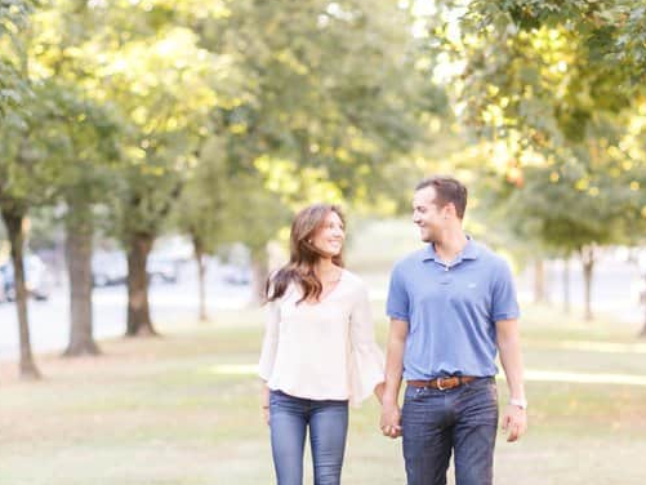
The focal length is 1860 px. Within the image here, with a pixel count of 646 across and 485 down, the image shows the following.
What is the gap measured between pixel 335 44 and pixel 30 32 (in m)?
13.2

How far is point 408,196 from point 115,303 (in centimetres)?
2134

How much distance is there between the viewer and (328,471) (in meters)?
8.14

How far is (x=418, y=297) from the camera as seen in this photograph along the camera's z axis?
26.0 feet

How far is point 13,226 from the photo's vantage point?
28.0 meters

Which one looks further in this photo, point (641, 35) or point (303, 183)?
point (303, 183)

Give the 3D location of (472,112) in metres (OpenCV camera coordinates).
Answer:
(1.46, -1.26, 18.09)

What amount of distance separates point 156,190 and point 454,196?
96.8 feet

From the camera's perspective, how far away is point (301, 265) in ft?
26.6

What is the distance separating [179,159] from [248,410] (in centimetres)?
1340

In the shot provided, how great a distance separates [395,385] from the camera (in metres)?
8.11

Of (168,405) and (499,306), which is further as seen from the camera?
(168,405)

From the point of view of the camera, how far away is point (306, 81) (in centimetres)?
3651

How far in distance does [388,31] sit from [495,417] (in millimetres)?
28737

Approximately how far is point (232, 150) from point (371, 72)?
127 inches

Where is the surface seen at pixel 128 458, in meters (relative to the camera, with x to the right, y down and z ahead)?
(-1.64, 1.83, 15.73)

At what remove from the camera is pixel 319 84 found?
36945 millimetres

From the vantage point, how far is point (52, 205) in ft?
96.2

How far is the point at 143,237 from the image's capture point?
4199 centimetres

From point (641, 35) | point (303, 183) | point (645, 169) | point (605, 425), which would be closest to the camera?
point (641, 35)

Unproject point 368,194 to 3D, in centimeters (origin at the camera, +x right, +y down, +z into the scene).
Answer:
(104, -112, 4294)

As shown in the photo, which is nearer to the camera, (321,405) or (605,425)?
(321,405)

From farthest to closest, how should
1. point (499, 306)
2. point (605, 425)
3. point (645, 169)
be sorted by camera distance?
point (645, 169) > point (605, 425) > point (499, 306)
